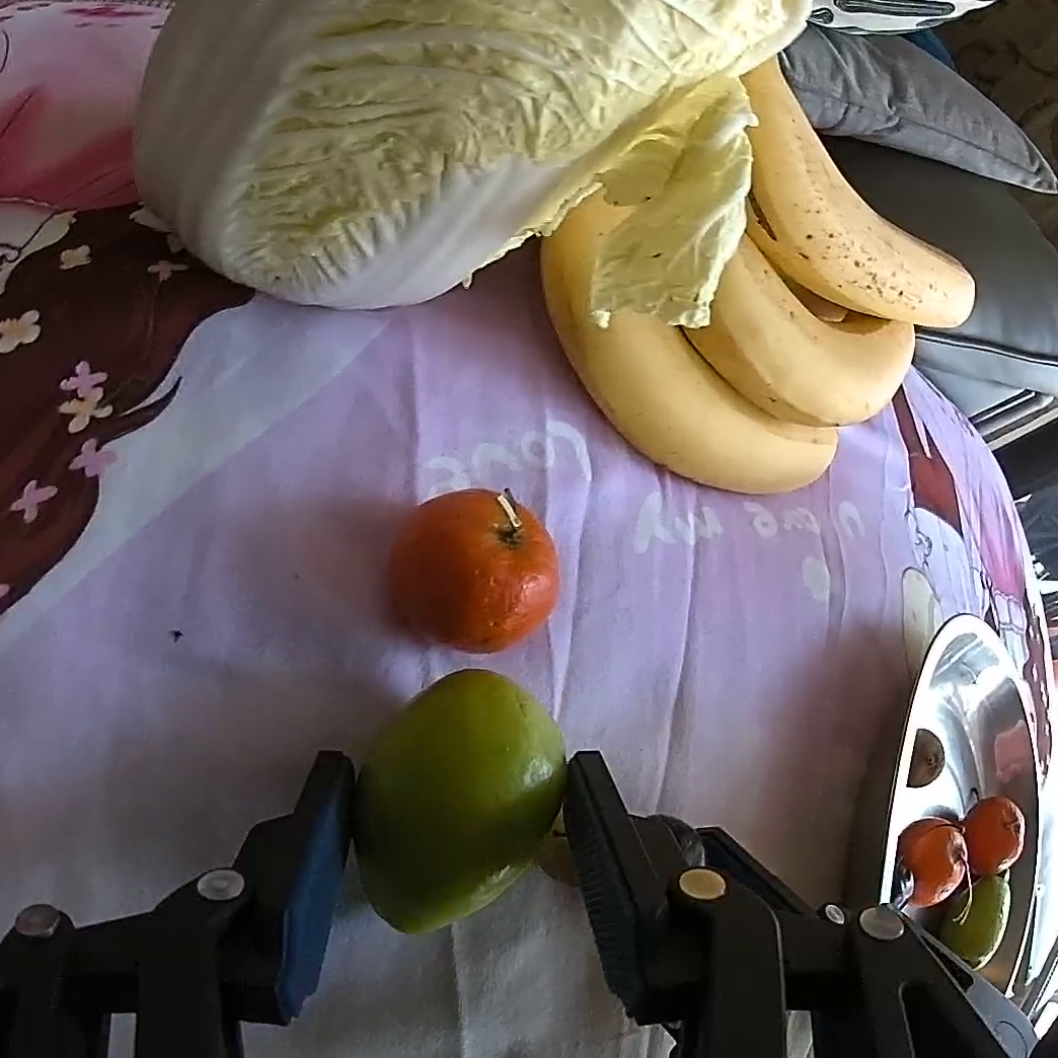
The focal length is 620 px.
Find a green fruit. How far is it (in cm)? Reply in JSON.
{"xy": [458, 792], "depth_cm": 10.6}
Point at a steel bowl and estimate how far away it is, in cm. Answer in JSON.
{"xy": [965, 697], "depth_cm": 24.3}
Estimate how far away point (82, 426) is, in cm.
12.3
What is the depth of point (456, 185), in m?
0.098
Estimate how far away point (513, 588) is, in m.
0.129
